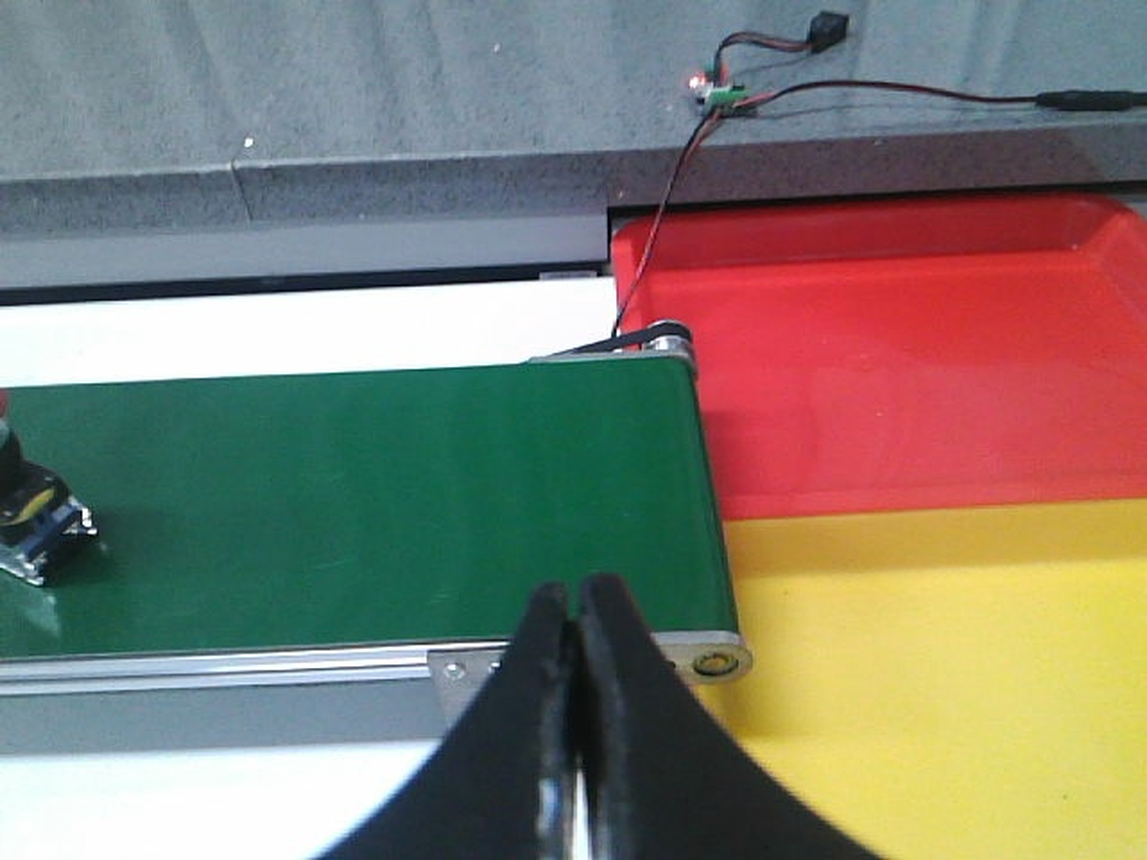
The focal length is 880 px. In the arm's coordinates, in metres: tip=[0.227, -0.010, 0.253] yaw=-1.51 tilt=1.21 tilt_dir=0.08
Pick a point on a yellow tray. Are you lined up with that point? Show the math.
Yellow tray: at (945, 688)
Where the gripper would land if lowered straight down: below the image
Offset right in the image ≈ 0.132 m
Offset up in the image ≈ 0.126 m
Image right, in the arm's axes = (cos(yaw), sin(yaw)) = (cos(-1.51), sin(-1.51)) = (0.061, -0.998)
Image up, in the arm's axes = (-sin(yaw), cos(yaw)) = (0.998, 0.061)
Move = offset right * image right + offset up * image up = 0.132 * (0.061, -0.998) + 0.126 * (0.998, 0.061) = (0.134, -0.124) m
Target = tip + move = (0.227, -0.010) + (0.134, -0.124) = (0.361, -0.134) m
Length of the move = sqrt(0.134^2 + (-0.124)^2) = 0.183 m
Lined up (within 0.02 m)? 0.183 >= 0.02, so no
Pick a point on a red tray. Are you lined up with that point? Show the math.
Red tray: at (938, 350)
Where the gripper would land if lowered straight down: below the image
Offset right in the image ≈ 0.192 m
Offset up in the image ≈ 0.333 m
Image right, in the arm's axes = (cos(yaw), sin(yaw)) = (cos(-1.51), sin(-1.51)) = (0.061, -0.998)
Image up, in the arm's axes = (-sin(yaw), cos(yaw)) = (0.998, 0.061)
Move = offset right * image right + offset up * image up = 0.192 * (0.061, -0.998) + 0.333 * (0.998, 0.061) = (0.344, -0.171) m
Target = tip + move = (0.227, -0.010) + (0.344, -0.171) = (0.571, -0.181) m
Length of the move = sqrt(0.344^2 + (-0.171)^2) = 0.384 m
Lined up (within 0.02 m)? 0.384 >= 0.02, so no
